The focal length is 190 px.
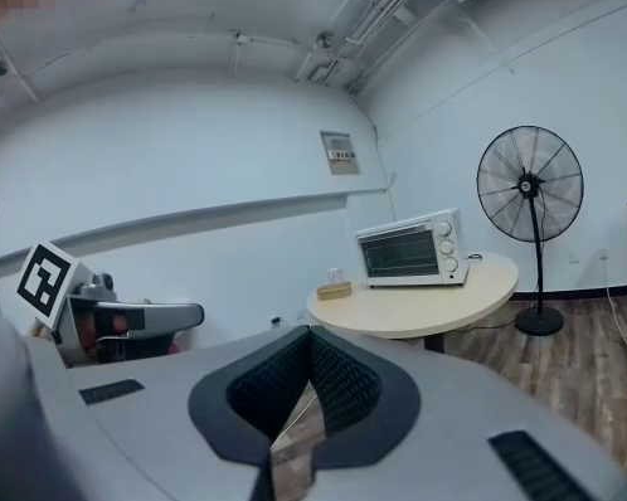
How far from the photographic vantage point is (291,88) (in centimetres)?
169.6

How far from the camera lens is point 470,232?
5.011ft

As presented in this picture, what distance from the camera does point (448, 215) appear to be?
52.9 centimetres

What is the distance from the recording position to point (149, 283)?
116.6cm

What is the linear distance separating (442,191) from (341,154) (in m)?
1.172

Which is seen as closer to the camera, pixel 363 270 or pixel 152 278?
pixel 363 270

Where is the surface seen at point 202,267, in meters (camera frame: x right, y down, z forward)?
(-0.866, 0.145, 1.363)

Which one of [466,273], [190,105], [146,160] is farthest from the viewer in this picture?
[190,105]

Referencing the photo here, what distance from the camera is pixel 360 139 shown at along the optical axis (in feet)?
6.859

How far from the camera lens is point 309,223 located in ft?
5.947

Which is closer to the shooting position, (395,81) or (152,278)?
(152,278)

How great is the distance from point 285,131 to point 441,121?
1612 millimetres

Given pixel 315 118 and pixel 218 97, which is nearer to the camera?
pixel 218 97

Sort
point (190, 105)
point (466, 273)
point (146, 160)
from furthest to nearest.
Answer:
point (190, 105)
point (146, 160)
point (466, 273)

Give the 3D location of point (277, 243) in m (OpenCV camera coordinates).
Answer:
(-0.318, -0.059, 1.660)

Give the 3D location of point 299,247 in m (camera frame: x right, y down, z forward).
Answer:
(-0.135, -0.028, 1.751)

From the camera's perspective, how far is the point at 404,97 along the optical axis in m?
1.659

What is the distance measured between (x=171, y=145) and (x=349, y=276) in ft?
5.532

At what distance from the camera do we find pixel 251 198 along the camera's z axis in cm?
145.1

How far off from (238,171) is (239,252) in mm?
666

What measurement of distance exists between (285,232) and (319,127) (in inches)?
48.23

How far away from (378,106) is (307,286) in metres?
2.387

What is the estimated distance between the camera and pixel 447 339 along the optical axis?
1.243 m
